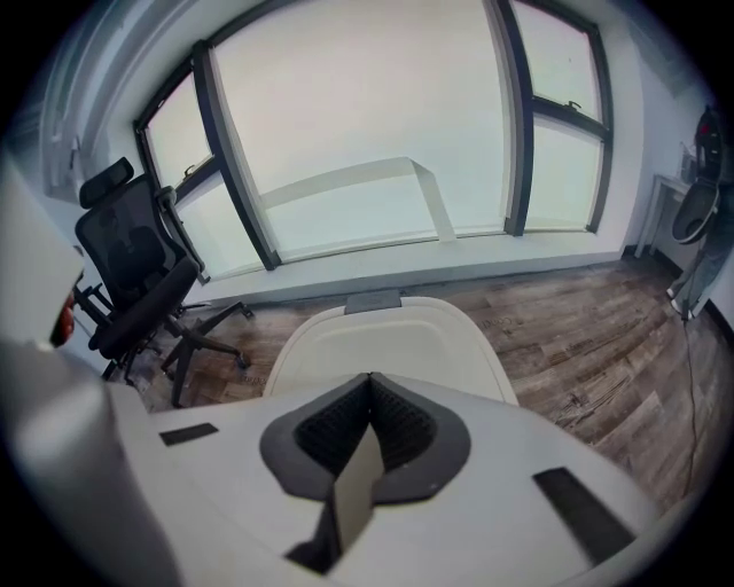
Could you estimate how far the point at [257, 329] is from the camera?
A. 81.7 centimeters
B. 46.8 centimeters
A
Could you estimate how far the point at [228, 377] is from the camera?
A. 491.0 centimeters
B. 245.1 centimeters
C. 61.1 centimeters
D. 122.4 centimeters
C
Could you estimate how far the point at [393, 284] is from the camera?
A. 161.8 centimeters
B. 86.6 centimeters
B
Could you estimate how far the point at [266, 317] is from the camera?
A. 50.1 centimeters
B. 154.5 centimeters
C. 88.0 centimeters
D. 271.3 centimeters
C
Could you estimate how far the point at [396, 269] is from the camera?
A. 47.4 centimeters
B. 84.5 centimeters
B
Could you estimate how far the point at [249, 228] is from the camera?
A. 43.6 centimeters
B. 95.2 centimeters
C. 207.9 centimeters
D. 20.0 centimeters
B
